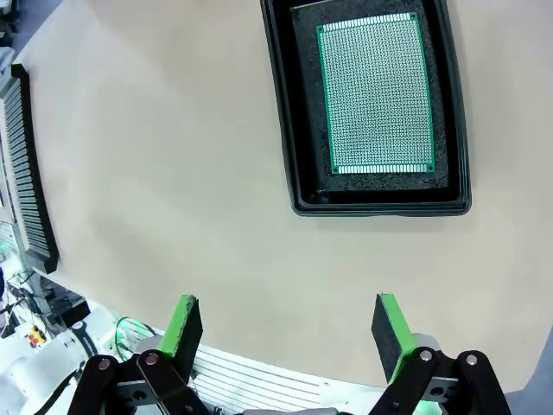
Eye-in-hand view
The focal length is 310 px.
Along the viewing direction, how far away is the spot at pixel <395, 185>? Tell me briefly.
The camera sees the spot at pixel <395, 185> at a depth of 8.0 in.
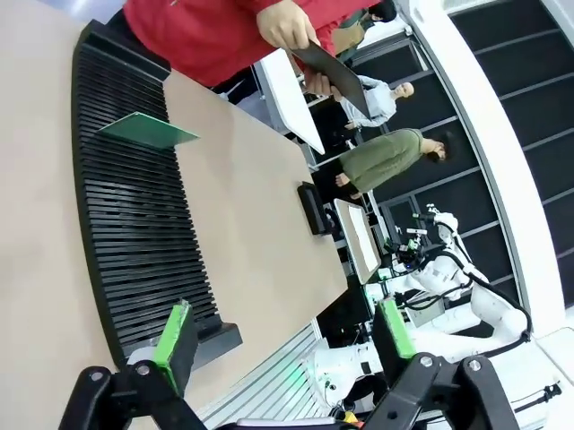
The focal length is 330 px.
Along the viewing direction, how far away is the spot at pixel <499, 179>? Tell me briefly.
The camera sees the spot at pixel <499, 179> at a depth of 152.2 in.
